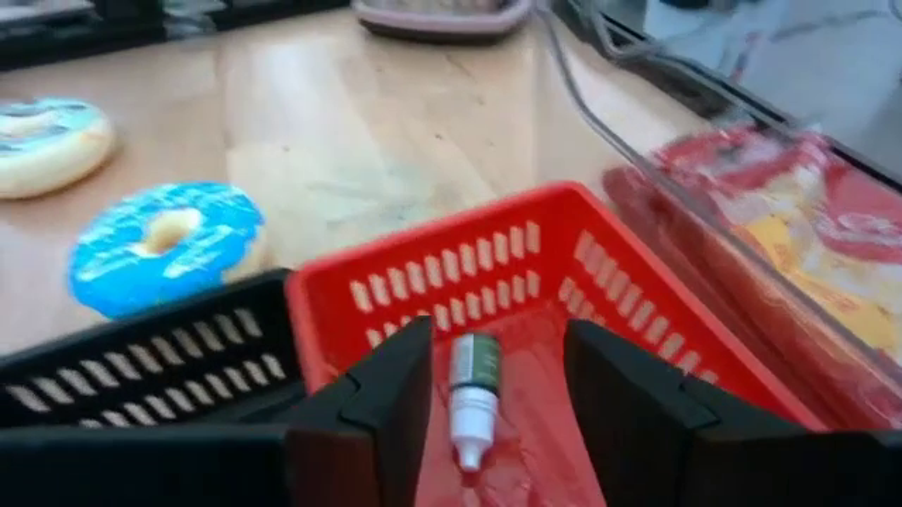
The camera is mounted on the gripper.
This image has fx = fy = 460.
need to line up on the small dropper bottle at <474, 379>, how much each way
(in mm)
left: 3 millimeters, down: 42 millimeters
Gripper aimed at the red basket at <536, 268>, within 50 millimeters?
yep
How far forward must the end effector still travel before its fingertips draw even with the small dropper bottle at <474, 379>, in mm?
around 41 millimeters
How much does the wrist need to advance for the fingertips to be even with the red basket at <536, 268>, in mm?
around 80 millimeters
